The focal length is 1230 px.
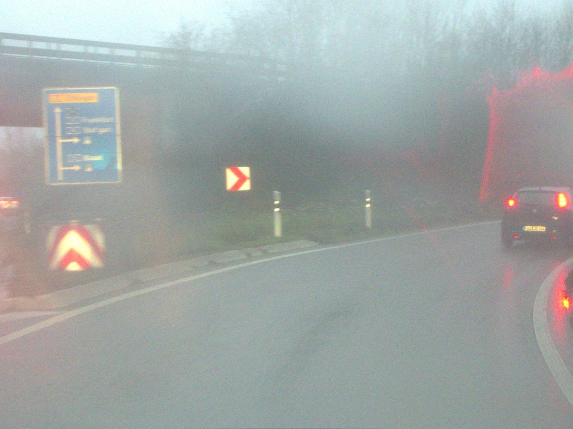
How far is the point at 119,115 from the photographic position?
41.5 metres

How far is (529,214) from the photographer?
27.2 meters

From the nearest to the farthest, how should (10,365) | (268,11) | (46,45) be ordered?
(10,365) → (268,11) → (46,45)

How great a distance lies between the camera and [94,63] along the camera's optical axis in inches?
1621

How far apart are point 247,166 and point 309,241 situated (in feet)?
6.87

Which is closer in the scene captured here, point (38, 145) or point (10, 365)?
point (10, 365)

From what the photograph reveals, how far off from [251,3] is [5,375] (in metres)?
11.0

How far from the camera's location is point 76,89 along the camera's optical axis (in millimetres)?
41210

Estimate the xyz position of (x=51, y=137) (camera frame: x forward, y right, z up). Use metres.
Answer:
(41.09, -7.87, 2.56)

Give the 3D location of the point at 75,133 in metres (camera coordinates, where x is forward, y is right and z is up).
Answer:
(41.28, -7.10, 2.70)

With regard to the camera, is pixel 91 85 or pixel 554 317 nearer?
pixel 554 317

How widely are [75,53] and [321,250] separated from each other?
60.3ft

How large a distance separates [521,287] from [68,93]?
64.6 feet

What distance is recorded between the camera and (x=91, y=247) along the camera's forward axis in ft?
59.3

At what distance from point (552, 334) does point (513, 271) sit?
552 inches

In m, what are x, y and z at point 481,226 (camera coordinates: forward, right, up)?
(27.31, 4.33, -0.26)

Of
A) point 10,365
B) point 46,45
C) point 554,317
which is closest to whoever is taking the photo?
point 554,317

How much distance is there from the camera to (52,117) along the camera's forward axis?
41.1m

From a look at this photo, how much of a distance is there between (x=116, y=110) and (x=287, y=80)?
16.4m

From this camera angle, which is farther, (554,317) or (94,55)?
(94,55)

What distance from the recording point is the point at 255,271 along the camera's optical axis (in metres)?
26.2

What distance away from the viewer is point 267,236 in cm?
2617

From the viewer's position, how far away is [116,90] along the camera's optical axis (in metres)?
41.5
